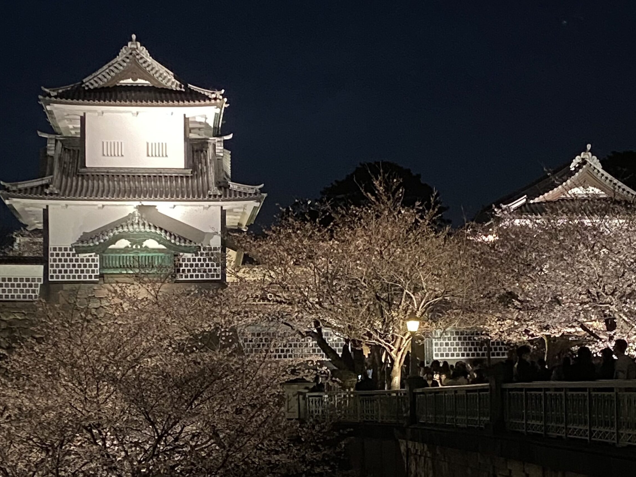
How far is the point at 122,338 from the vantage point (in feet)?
68.5

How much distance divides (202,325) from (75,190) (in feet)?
25.4

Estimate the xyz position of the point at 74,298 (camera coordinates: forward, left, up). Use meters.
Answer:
(31.84, 7.59, -1.86)

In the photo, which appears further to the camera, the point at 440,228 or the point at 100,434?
the point at 440,228

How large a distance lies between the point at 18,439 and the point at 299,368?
12.9 meters

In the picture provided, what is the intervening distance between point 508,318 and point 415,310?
487 centimetres

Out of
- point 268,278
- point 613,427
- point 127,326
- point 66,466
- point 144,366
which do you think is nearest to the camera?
point 613,427

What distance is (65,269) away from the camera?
32.7 m

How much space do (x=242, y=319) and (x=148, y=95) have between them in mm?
9204

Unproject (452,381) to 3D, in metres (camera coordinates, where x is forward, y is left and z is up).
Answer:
(21.62, -2.85, -3.03)

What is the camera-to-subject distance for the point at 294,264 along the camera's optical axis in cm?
2925

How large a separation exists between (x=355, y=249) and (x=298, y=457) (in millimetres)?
9619

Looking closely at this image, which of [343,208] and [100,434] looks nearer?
[100,434]

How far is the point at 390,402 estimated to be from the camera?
21.6 meters

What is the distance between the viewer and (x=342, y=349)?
31855mm

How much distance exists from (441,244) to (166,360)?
10792mm

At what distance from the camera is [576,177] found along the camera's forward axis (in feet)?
119

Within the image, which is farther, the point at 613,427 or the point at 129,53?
the point at 129,53

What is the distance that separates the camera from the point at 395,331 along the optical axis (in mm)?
26536

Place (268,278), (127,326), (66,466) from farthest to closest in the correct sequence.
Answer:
(268,278) > (127,326) > (66,466)

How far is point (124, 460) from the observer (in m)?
16.6

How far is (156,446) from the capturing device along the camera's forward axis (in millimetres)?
16500

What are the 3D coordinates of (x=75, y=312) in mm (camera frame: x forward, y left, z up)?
(29478, 7005, -2146)
